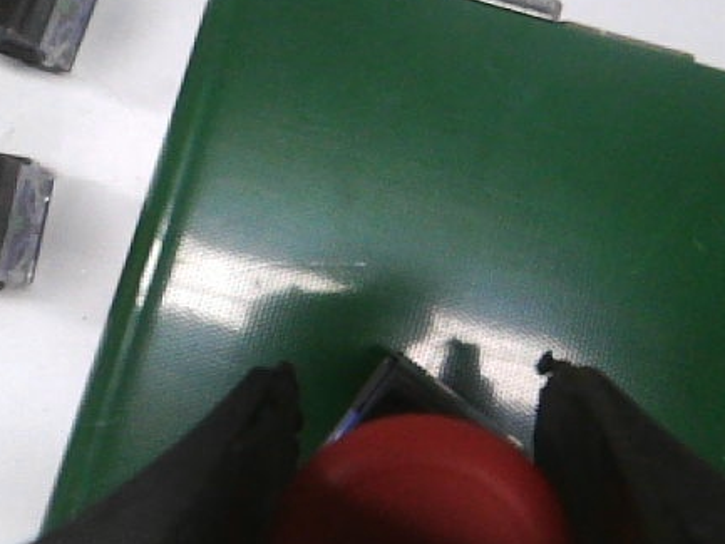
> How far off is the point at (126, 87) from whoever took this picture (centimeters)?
25.0 centimeters
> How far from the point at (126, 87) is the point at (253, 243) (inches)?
3.9 inches
